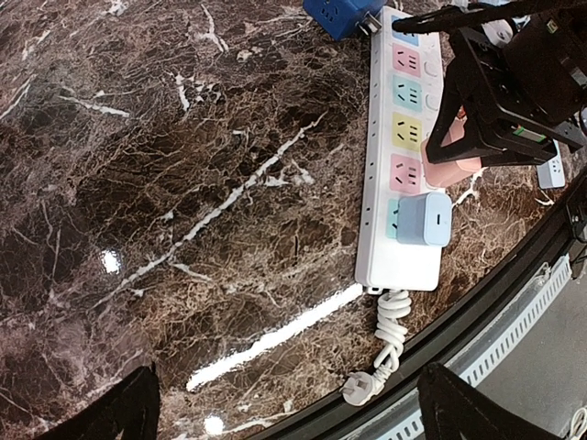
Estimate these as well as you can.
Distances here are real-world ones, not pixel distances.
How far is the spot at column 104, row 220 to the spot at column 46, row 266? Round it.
0.08 metres
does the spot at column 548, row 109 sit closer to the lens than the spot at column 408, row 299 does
yes
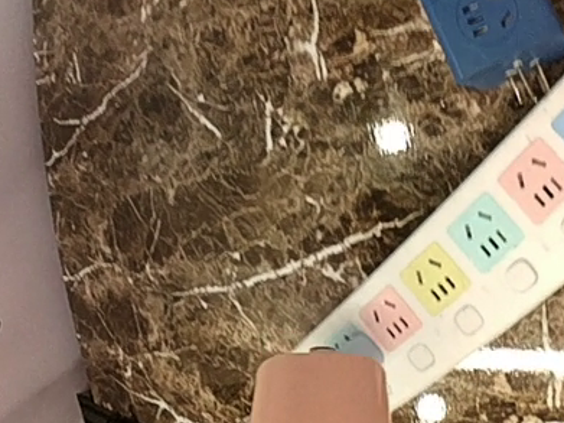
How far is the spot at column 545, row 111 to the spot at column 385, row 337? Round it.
0.17 metres
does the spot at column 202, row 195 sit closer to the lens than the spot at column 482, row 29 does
no
